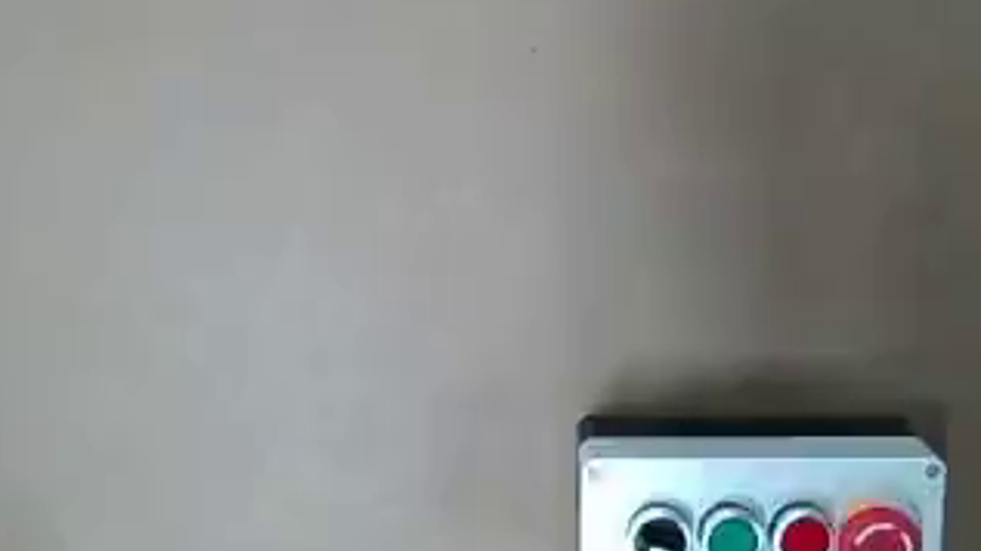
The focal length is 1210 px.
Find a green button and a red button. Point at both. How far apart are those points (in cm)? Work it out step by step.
Green button: at (731, 543), depth: about 55.2 cm
Red button: at (877, 537), depth: about 54.6 cm
Offset across the image: about 6.6 cm
Depth offset = 55.2 - 54.6 = 0.6 cm
Distance = sqrt(offset across the image^2 + depth offset^2) = sqrt(6.6^2 + 0.6^2) = 6.6 cm
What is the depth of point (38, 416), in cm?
61.8
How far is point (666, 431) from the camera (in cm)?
62.0
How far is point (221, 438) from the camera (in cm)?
62.1
